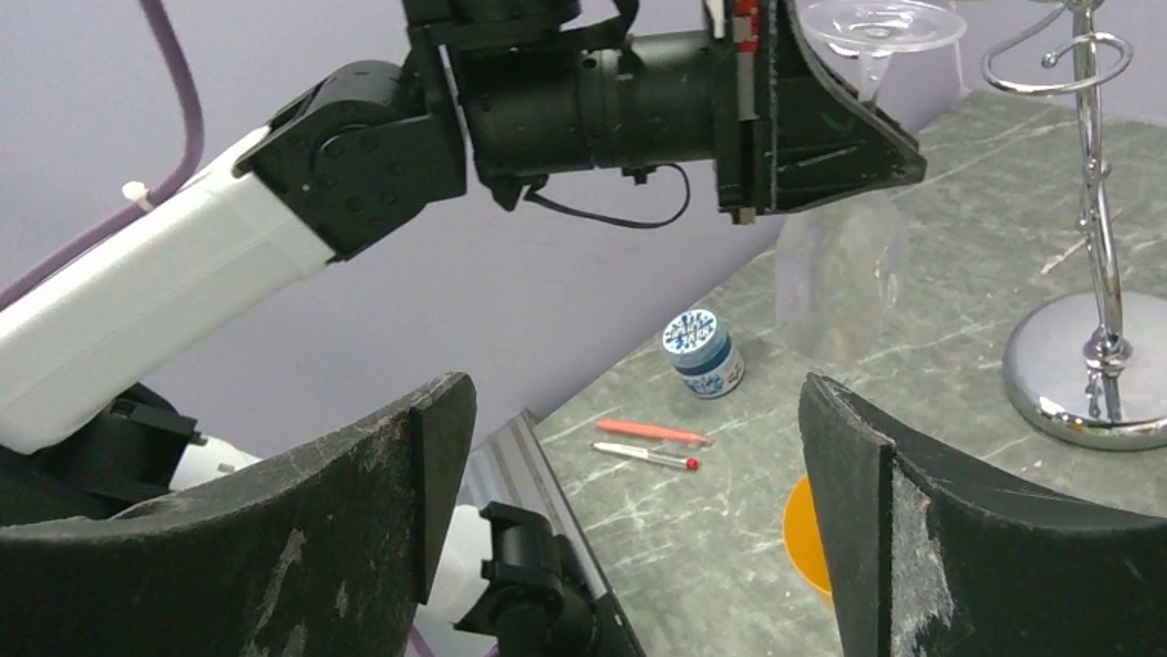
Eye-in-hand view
**How broad is the blue-white jar (inches)?**
2.4in, roughly.

**How much length does the blue-white jar have (inches)?**
That's around 3.6in.

